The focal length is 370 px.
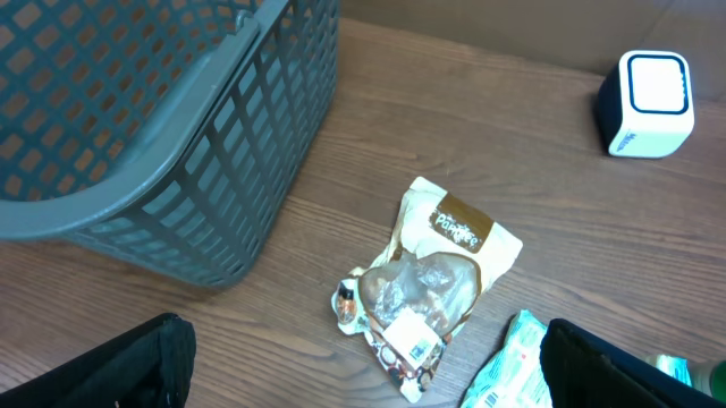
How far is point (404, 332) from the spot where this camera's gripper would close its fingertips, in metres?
0.30

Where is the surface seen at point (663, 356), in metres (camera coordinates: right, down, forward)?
(0.285, 0.145, 0.349)

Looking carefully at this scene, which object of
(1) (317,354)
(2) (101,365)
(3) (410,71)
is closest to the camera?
(2) (101,365)

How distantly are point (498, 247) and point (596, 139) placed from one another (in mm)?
248

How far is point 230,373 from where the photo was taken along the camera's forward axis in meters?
0.39

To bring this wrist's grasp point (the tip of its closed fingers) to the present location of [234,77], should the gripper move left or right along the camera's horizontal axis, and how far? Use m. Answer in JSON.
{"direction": "left", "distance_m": 0.087}

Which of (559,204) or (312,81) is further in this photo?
(559,204)

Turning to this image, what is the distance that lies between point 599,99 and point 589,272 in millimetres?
277

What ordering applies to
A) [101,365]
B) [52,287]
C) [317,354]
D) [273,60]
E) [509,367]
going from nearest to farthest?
[101,365]
[273,60]
[509,367]
[317,354]
[52,287]

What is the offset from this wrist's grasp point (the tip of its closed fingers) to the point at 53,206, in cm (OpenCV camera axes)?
(-16.5, -3.3, 10.0)

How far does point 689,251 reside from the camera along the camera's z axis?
45.0 cm

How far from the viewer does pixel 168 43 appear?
0.53 meters

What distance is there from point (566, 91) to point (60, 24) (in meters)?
0.67

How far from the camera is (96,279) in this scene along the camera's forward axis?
0.45 m

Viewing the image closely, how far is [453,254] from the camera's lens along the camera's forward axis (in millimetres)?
424

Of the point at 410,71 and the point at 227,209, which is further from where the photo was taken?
the point at 410,71

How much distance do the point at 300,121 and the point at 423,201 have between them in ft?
0.58

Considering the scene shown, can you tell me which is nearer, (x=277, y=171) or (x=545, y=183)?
(x=277, y=171)

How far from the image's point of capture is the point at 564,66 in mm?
609

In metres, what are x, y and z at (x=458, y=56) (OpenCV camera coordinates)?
(0.159, -0.253, 0.622)

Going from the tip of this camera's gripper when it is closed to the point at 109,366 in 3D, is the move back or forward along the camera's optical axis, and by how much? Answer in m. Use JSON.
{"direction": "back", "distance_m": 0.027}

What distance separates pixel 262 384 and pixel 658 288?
46.5 centimetres

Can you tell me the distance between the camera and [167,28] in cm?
52.0

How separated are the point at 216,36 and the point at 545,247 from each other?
1.839 ft

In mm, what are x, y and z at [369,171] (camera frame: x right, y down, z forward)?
(6, -47, 512)

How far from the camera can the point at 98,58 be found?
0.43 metres

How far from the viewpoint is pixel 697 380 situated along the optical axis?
1.100ft
